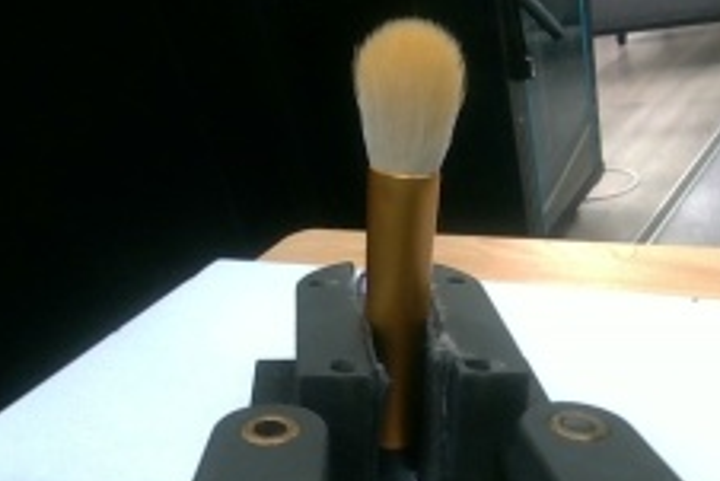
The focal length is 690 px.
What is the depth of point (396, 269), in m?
0.10
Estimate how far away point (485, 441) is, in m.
0.09
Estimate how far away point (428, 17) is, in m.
1.31
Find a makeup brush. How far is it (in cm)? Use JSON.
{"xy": [406, 62], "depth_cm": 8.5}
